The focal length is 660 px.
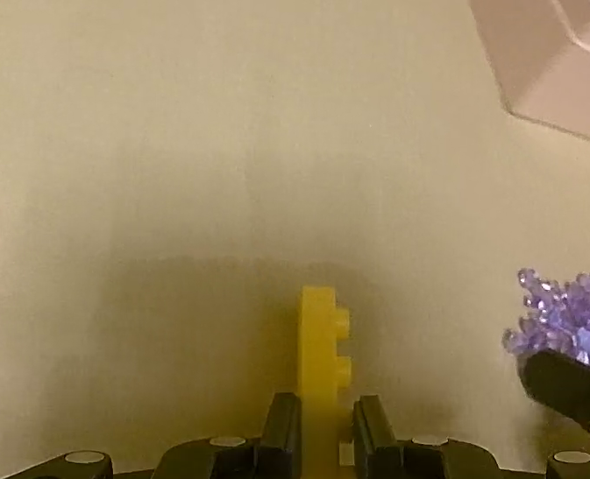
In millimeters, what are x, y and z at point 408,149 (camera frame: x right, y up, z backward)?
(44, 35, -249)

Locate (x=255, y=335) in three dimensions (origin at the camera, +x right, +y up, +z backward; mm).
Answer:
(-11, -28, -188)

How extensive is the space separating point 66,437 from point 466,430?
0.396 ft

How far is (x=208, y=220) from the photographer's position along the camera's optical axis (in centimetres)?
20.1

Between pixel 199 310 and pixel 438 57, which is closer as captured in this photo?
pixel 199 310

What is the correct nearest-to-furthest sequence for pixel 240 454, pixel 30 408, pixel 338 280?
pixel 240 454
pixel 30 408
pixel 338 280

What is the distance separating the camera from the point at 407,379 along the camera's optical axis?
0.199 meters

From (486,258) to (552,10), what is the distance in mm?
120

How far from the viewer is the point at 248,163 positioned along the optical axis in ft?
0.714

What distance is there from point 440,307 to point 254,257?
0.066 m

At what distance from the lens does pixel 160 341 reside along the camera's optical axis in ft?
0.578

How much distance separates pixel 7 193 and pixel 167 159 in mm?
52

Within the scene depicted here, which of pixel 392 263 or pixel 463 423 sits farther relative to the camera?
pixel 392 263

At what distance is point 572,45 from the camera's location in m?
0.250

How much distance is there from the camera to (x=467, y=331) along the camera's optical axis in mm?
217

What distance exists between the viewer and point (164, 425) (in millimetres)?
165

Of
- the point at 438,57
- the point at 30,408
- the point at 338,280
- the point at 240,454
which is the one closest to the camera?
the point at 240,454

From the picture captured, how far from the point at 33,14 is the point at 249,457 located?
0.186 m

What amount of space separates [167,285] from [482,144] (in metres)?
0.152

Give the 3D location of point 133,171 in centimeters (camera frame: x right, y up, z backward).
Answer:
(-5.0, 2.1, -20.0)

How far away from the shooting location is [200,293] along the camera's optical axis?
188 mm

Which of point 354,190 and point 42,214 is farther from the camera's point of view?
point 354,190

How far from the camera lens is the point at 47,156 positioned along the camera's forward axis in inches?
7.50
